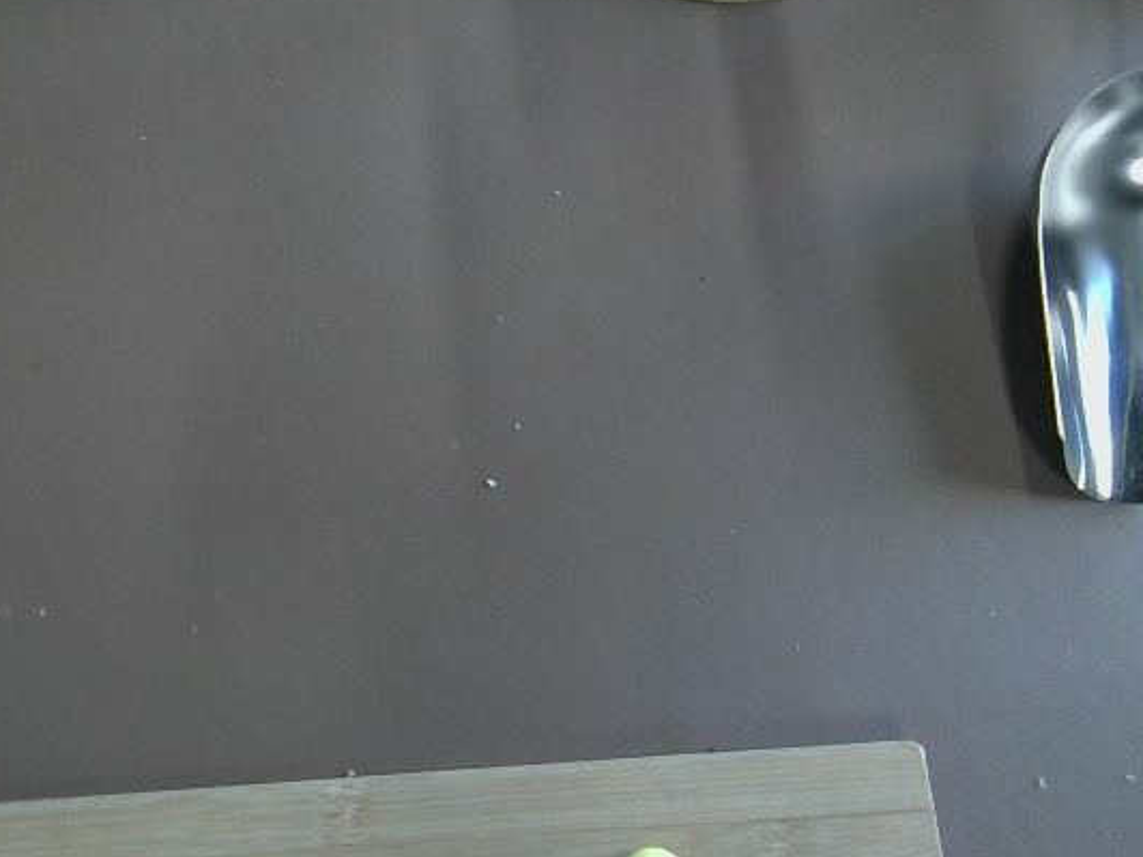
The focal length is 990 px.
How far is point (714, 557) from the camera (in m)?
0.344
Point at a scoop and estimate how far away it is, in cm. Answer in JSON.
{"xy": [1092, 168], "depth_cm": 34.5}
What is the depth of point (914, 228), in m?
0.373
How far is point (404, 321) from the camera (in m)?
0.372
